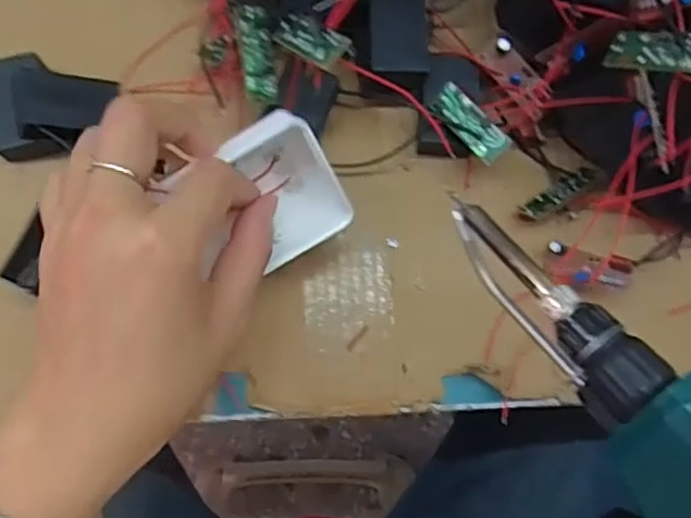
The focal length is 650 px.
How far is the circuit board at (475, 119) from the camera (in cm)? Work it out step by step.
Edges: (438, 92), (502, 155)
True span ≈ 4.4 cm
Apparent span = √((502 − 438)² + (155 − 92)²) = 90 px
Depth = focal length × true span ÷ apparent span = 650 × 4.4 ÷ 90 = 31.8 cm
